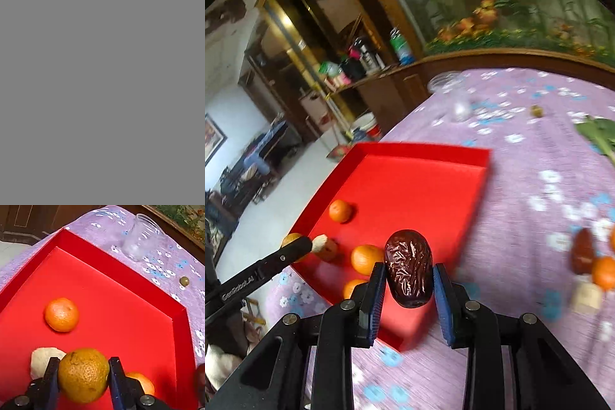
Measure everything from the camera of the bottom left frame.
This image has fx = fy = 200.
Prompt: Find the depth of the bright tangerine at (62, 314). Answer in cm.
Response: 18.0

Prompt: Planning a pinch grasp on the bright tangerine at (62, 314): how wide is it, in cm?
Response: 3.5

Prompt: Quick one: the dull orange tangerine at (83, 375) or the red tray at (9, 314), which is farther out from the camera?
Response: red tray

